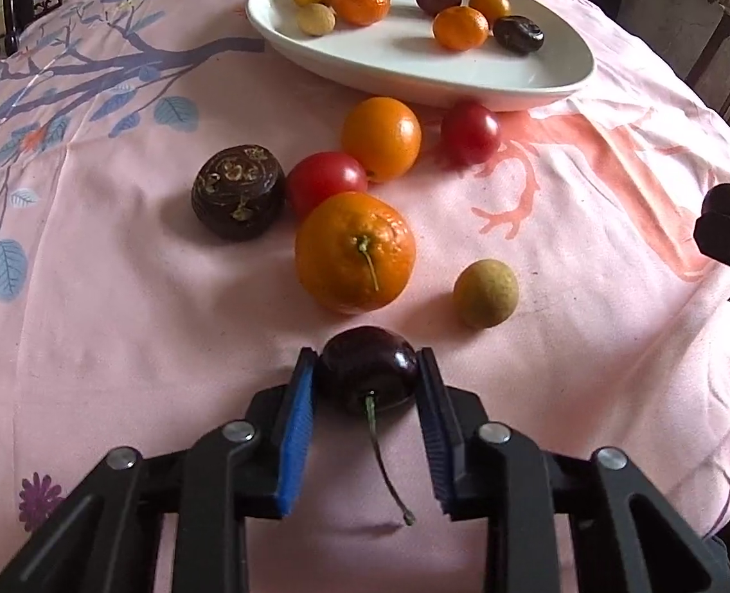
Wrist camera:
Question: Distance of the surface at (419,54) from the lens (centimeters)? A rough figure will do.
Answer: The camera is 23 cm from the surface at (419,54).

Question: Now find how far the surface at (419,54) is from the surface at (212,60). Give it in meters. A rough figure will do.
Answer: The distance is about 0.14 m.

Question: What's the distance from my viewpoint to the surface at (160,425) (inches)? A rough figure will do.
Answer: It's roughly 4 in from the lens.

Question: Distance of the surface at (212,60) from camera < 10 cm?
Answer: No

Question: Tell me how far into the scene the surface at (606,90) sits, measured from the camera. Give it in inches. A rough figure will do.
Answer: Close to 10 in.

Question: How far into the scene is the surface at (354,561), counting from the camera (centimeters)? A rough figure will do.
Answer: Approximately 10 cm.

